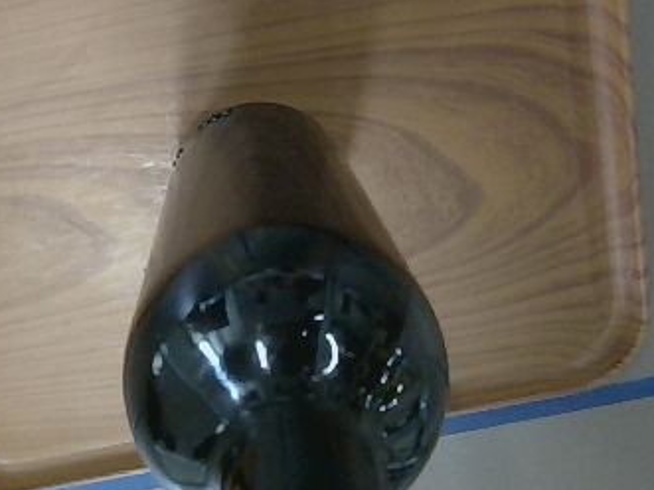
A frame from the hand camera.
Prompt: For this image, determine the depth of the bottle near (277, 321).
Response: 19.2 cm, roughly.

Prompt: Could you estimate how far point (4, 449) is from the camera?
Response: It's roughly 39.8 cm from the lens.

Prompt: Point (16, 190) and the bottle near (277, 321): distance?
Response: About 19.7 cm.

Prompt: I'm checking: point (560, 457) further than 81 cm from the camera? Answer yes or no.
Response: no

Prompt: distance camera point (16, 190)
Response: Approximately 35.1 cm.

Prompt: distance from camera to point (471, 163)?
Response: Around 36.2 cm.

